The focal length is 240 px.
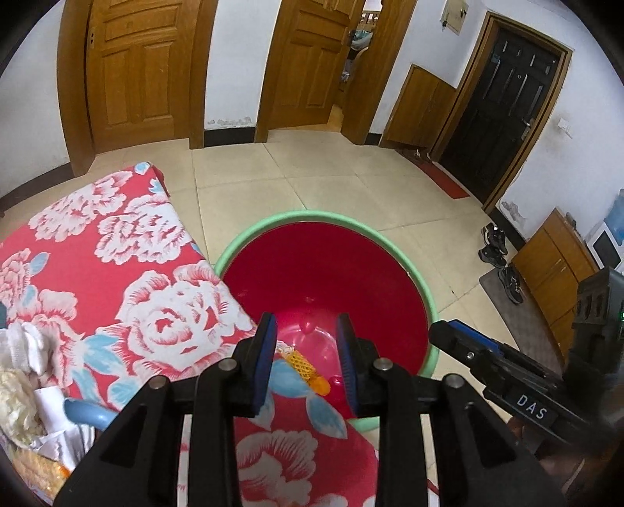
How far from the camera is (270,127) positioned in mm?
1713

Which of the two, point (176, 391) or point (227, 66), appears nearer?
point (176, 391)

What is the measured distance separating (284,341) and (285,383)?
0.978ft

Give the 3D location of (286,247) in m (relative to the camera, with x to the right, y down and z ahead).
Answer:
(-0.029, -0.014, 0.306)

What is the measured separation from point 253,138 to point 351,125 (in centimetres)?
93.8

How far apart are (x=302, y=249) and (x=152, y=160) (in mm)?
1436

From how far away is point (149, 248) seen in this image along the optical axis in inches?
7.36

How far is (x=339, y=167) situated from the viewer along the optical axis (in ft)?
5.026

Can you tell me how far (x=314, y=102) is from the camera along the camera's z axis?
5.920 feet

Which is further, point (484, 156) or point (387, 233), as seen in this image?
point (484, 156)

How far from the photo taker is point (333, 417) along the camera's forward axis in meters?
0.134

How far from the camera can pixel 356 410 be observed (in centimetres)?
6.6

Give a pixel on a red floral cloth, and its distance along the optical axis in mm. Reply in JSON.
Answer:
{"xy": [117, 293], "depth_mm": 151}

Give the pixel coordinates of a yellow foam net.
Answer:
(302,363)

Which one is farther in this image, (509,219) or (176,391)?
(509,219)

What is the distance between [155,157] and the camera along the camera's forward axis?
1203mm

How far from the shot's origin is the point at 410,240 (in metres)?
1.191

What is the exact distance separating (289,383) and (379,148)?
2.240m

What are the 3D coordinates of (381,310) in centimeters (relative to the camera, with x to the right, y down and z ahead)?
(10.3, 7.5, 32.6)
